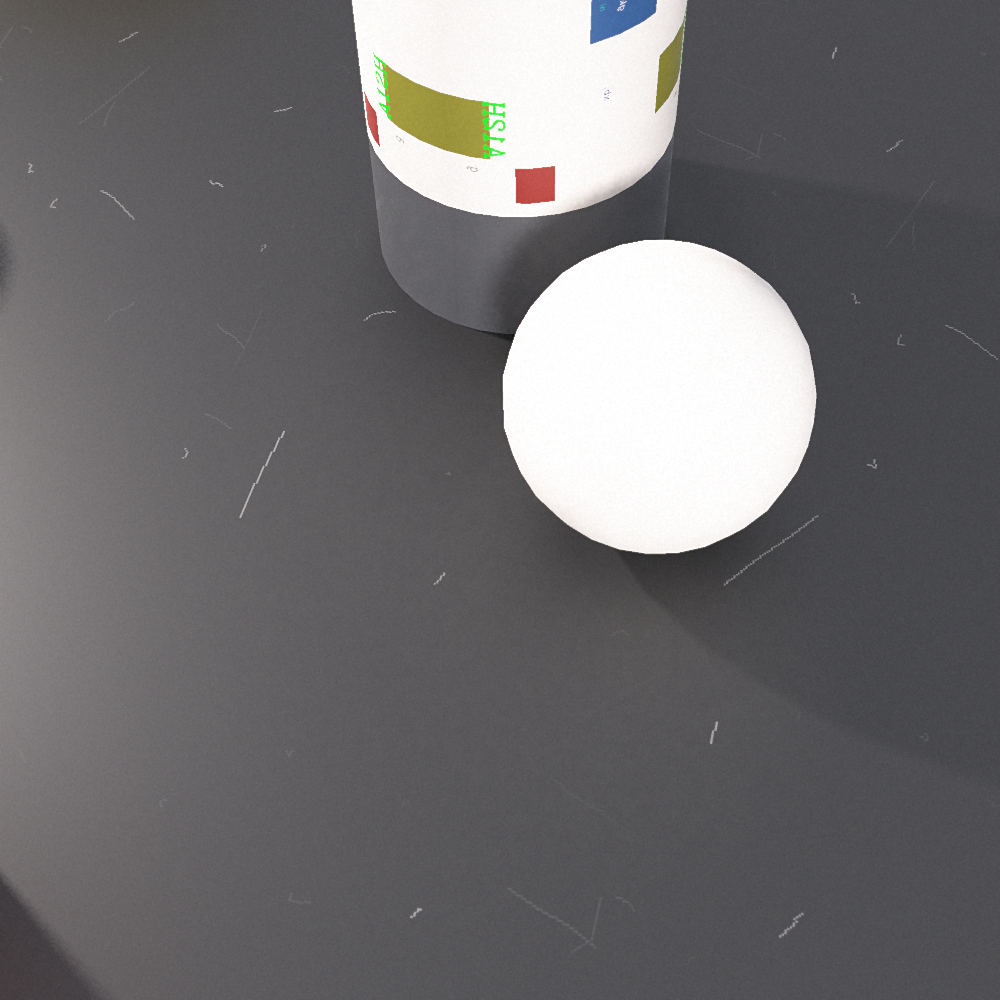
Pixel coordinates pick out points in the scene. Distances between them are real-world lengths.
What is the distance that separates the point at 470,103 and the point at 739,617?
0.412ft

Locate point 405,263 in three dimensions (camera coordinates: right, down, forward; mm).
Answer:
(-24, -60, 378)

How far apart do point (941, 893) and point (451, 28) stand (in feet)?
0.651

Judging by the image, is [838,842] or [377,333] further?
[377,333]

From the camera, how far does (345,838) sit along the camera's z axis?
300 millimetres

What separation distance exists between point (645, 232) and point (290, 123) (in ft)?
0.390

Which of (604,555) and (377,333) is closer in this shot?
(604,555)

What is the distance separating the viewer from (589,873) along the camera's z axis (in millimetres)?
295

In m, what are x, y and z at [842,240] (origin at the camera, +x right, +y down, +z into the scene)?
(0.090, -0.069, 0.396)

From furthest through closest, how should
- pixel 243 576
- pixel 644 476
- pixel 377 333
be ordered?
pixel 377 333 > pixel 243 576 > pixel 644 476

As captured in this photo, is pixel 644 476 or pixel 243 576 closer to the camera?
pixel 644 476

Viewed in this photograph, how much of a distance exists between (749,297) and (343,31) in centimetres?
20.8

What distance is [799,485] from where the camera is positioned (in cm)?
34.9

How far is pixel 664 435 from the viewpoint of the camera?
29.0 centimetres

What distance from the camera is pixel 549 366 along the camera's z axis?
0.300 metres

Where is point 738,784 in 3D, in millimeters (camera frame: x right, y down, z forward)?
(49, 58, 305)

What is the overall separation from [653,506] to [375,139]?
0.395ft

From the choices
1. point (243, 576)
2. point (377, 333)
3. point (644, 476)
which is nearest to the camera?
point (644, 476)

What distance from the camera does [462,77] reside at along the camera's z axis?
0.317m

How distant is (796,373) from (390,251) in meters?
0.126

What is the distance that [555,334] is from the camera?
0.300 metres

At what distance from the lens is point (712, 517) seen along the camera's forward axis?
0.995ft

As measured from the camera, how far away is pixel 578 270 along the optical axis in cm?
31.0
